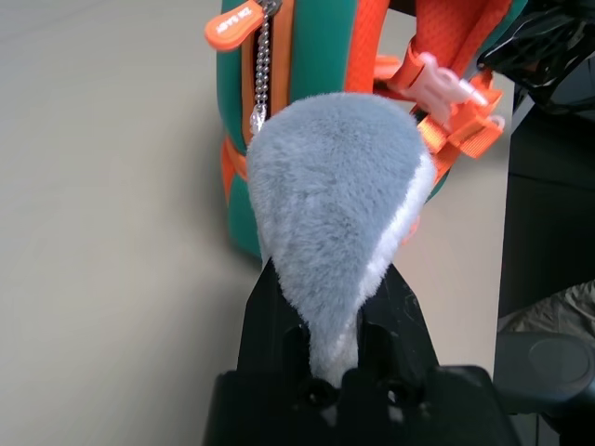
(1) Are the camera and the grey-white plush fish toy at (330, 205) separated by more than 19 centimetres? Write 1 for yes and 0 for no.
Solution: 0
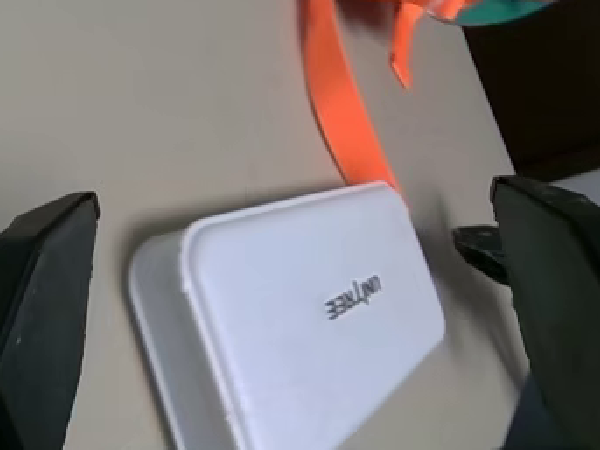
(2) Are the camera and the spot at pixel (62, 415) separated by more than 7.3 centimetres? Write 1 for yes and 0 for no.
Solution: 1
